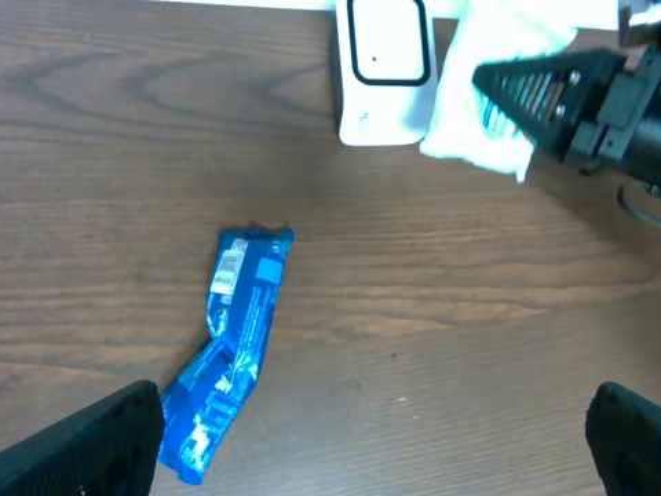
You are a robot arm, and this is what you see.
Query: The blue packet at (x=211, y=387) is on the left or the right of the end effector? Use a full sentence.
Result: To line up with the blue packet at (x=211, y=387), the gripper must shift left.
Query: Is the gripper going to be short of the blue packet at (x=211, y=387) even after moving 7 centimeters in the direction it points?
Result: Yes.
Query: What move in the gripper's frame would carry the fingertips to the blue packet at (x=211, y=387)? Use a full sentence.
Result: The TCP reaches the blue packet at (x=211, y=387) after a tool-frame translation of 11.1 centimeters to the left, 14.9 centimeters down and 16.2 centimeters forward.
